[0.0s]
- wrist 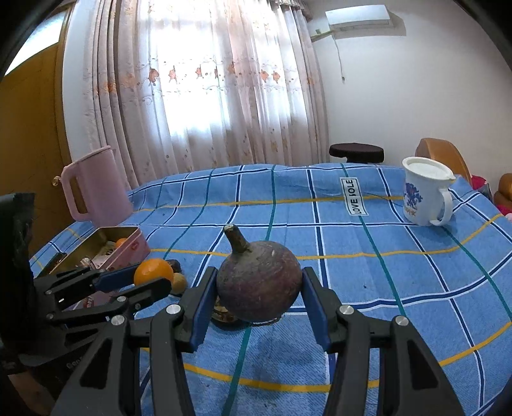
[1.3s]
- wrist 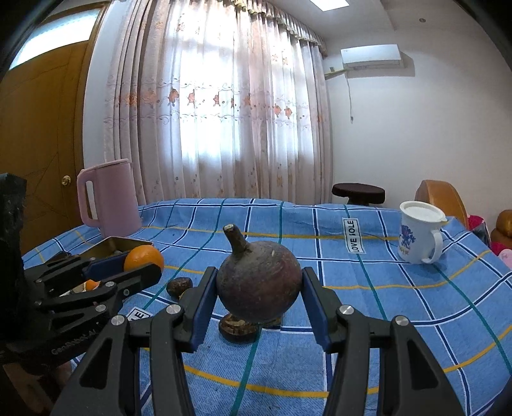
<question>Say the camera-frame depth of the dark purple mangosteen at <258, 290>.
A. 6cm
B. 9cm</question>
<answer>B</answer>
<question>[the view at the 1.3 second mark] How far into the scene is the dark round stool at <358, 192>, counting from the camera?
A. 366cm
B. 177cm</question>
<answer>B</answer>
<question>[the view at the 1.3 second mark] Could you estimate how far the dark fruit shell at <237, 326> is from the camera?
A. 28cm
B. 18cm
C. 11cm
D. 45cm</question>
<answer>B</answer>
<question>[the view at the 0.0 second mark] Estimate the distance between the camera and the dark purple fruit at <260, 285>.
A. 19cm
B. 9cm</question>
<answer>B</answer>
